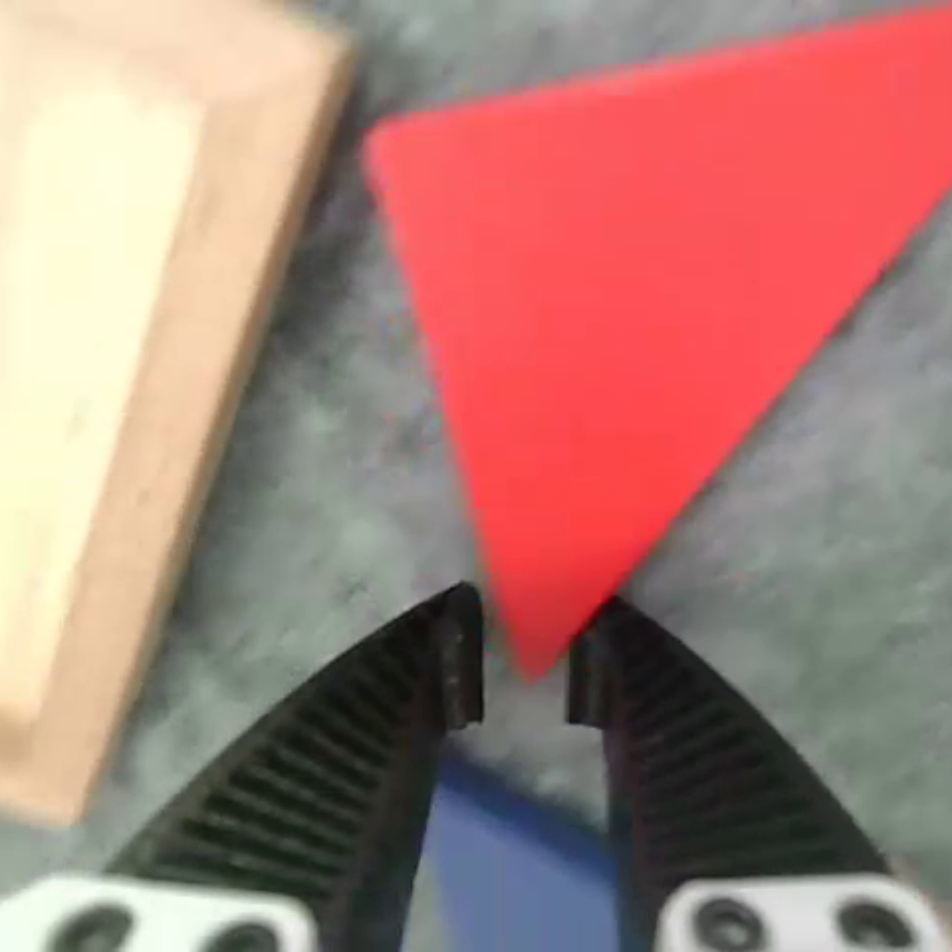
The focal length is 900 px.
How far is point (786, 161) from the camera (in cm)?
10.0
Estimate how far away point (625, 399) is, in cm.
11.3
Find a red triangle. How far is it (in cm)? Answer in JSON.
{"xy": [631, 248], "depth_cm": 10.5}
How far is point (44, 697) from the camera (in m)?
0.132
